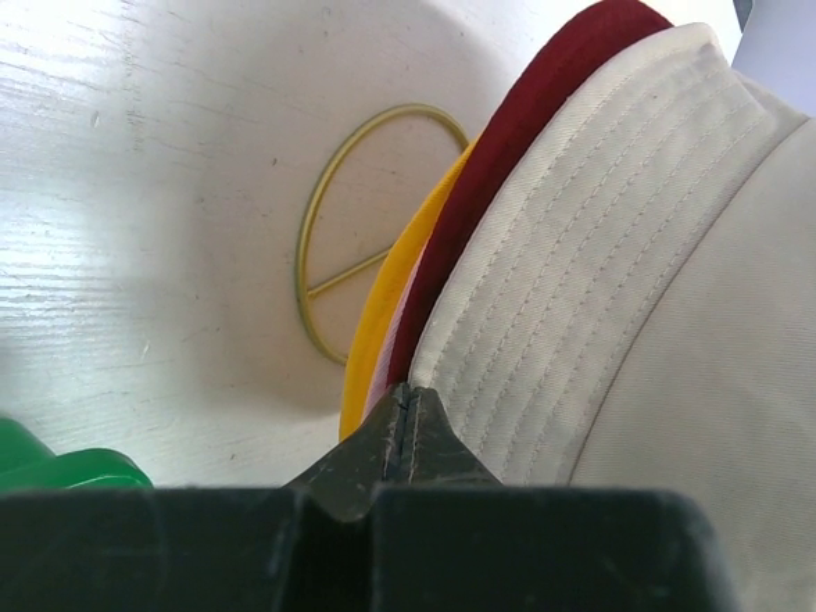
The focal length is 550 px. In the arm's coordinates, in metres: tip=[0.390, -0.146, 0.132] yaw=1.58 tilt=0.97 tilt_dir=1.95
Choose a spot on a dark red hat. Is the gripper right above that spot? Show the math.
Dark red hat: pixel (548, 89)
Spot straight below the gripper: (181, 285)
Gap right in the image ≈ 0.049 m
Gap up in the image ≈ 0.074 m
Image right, in the arm's axes = (cos(yaw), sin(yaw)) = (cos(1.58), sin(1.58)) = (-0.009, 1.000)
Image up, in the arm's axes = (-sin(yaw), cos(yaw)) = (-1.000, -0.009)
Move = gap right × image right + gap up × image up = 0.049 × (-0.009, 1.000) + 0.074 × (-1.000, -0.009) = (-0.074, 0.048) m
New position = tip + move = (0.390, -0.146) + (-0.074, 0.048) = (0.316, -0.098) m
Length of the move = √((-0.074)² + 0.048²) = 0.088 m
Lined up (within 0.02 m)? 0.088 ≥ 0.02, so no
